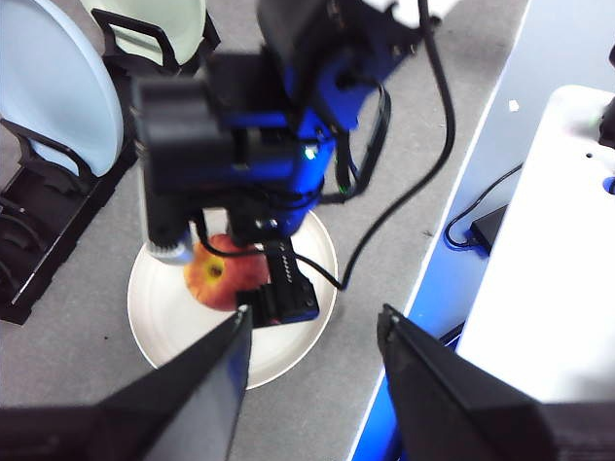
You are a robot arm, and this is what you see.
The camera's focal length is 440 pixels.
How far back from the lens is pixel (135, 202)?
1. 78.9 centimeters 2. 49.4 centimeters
2

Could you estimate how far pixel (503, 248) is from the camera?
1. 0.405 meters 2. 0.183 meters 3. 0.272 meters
1

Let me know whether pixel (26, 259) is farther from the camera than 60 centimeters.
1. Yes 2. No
2

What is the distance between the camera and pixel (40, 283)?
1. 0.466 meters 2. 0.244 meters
1

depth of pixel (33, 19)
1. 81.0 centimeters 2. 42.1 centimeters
2

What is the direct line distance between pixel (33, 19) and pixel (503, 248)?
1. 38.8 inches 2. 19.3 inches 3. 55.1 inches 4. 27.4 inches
2

